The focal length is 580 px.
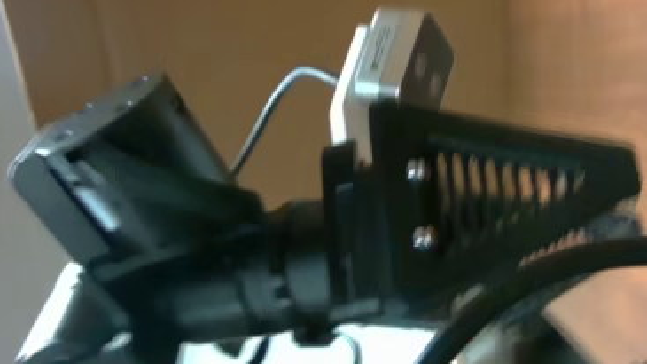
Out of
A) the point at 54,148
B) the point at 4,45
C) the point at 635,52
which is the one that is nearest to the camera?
the point at 54,148

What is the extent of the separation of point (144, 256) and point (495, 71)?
2.463 ft

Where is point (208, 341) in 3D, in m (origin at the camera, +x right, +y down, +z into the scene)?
(-0.052, 0.073, 0.264)

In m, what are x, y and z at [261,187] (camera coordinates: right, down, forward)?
(-0.096, 0.009, 0.928)

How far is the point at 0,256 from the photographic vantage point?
231.3cm

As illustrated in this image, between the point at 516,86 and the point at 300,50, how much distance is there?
1.081ft

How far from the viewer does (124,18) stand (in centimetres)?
88.1

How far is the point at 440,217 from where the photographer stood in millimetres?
170

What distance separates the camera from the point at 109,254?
0.808 feet

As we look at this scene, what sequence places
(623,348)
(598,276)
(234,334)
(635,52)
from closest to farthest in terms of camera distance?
1. (234,334)
2. (635,52)
3. (623,348)
4. (598,276)

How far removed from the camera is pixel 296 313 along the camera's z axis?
0.231m

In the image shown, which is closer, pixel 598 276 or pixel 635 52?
pixel 635 52

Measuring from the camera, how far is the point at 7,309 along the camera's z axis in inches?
93.02

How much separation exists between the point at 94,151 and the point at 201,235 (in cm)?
5.2

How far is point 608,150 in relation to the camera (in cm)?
15.6

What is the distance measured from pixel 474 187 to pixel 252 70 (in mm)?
756

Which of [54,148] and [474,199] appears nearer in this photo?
[474,199]

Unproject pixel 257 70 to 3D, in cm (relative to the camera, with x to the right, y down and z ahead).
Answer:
(-9.6, -16.8, 89.0)

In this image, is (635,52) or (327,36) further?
(327,36)

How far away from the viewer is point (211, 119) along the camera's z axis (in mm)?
908

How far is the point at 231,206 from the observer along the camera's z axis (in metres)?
0.246

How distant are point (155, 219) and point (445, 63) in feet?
0.462

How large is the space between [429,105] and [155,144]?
0.115 metres
